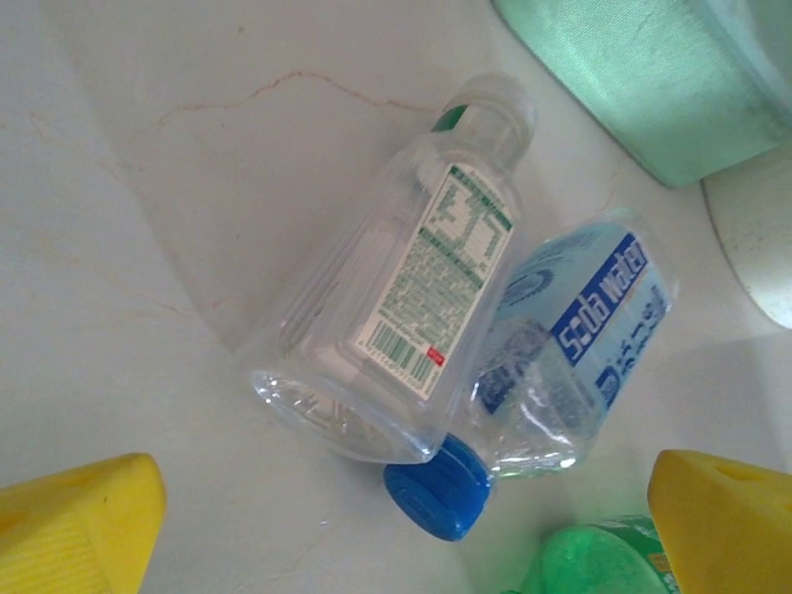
1. how far is the blue-labelled bottle at (587, 302) away from the gripper tips
1) 38.1cm
2) 20.6cm
3) 11.2cm
4) 6.1cm
3)
2. how far is the green bottle at (606, 557) away from the gripper tips
1) 19.5cm
2) 12.8cm
3) 5.4cm
4) 8.3cm
2)
3. how far is the white label away from the gripper tips
1) 5.1cm
2) 21.8cm
3) 2.5cm
4) 10.6cm
1)
